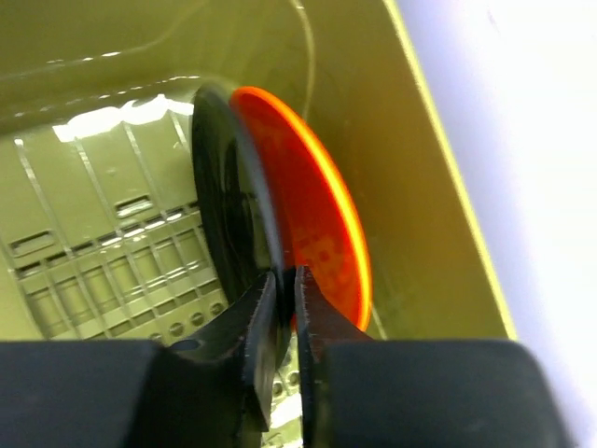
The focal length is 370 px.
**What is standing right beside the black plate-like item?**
An orange-red plate-like item is standing right next to it.

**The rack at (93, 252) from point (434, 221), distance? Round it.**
Just about 21cm.

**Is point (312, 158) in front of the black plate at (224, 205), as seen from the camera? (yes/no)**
Yes

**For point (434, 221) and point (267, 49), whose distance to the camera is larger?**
point (267, 49)

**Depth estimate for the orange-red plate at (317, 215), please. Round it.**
16cm.

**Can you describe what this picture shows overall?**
A dark gripper reaches down into an olive-coloured container with a grid of slots and holes in its base. Two round, plate-like items, one black and one orange-red, stand on edge inside it. A pale, bright surface is visible outside the container on the right.

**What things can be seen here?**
Black disc, orange-red disc, olive slotted container, dark gripper fingers

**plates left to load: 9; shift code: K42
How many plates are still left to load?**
There are 9 plates left to load.

